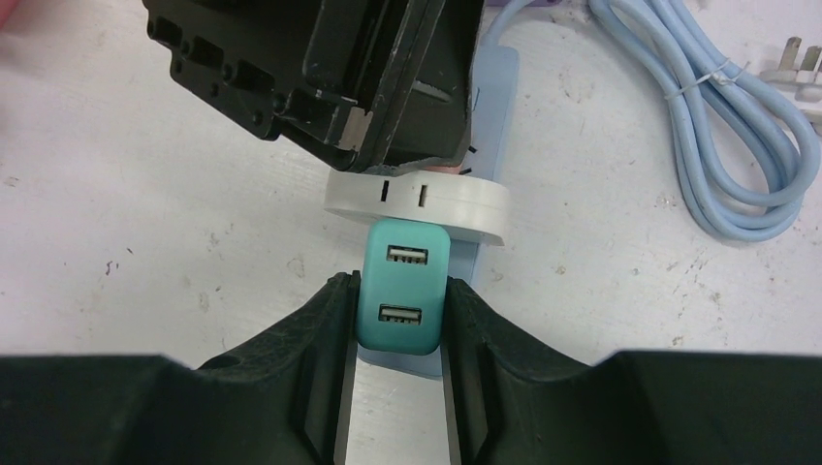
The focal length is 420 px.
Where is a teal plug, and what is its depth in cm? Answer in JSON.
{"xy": [409, 244], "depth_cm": 12.8}
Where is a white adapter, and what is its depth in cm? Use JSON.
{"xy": [452, 201], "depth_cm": 13.9}
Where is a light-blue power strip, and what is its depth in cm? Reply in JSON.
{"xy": [494, 58], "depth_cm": 21.5}
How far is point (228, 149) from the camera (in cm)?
25.6
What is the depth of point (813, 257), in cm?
24.3
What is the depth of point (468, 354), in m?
0.095
